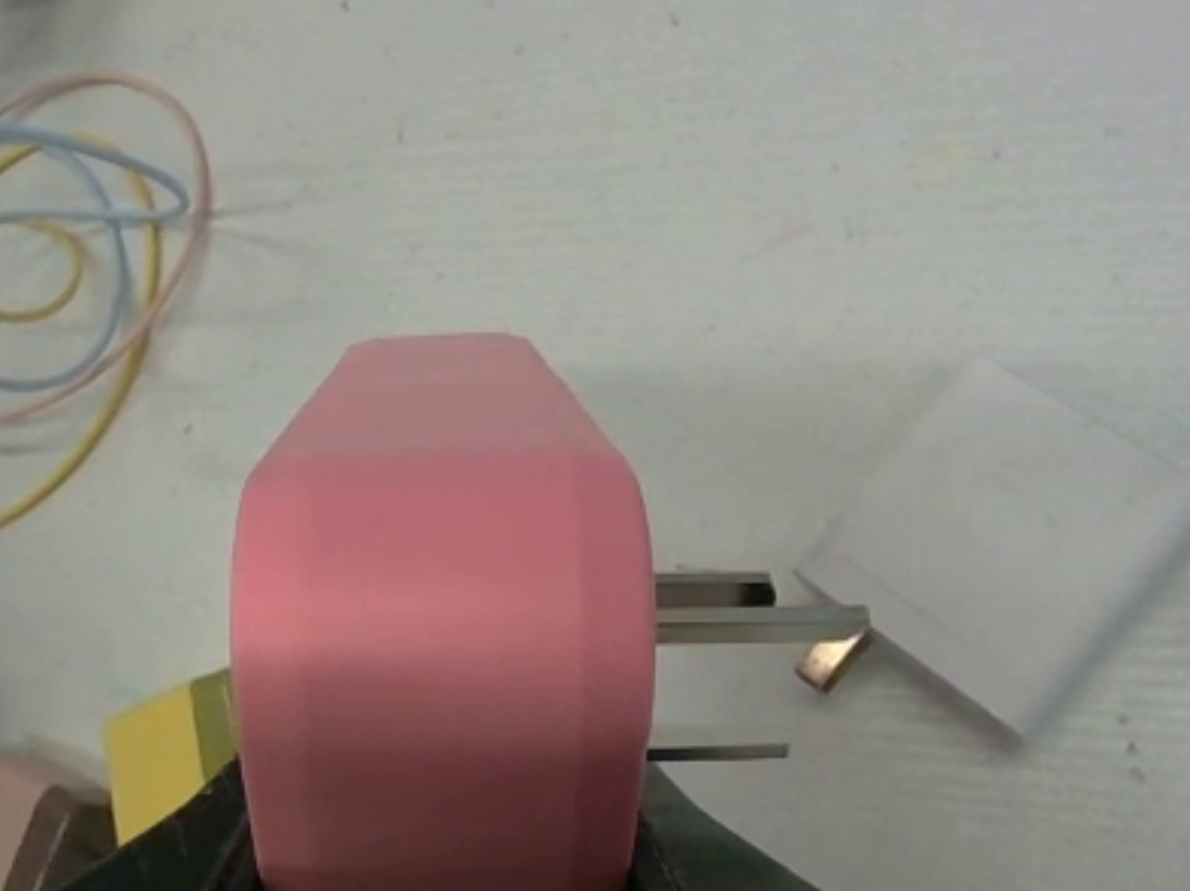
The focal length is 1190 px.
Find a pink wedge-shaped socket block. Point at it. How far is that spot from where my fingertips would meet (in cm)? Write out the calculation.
Where the fingertips would meet: at (447, 742), depth: about 14.9 cm
Pink wedge-shaped socket block: at (445, 593), depth: about 8.3 cm
Ahead = object depth - fingertip depth = 8.3 - 14.9 = -6.6 cm
Right of the fingertips: about 0.0 cm
Down from the fingertips: about -1.8 cm
Distance = sqrt(ahead^2 + right^2 + down^2) = sqrt((-6.6)^2 + 0.0^2 + (-1.8)^2) = 6.8 cm
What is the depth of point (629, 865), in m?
0.095
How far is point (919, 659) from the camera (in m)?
0.222
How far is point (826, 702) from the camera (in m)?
0.258
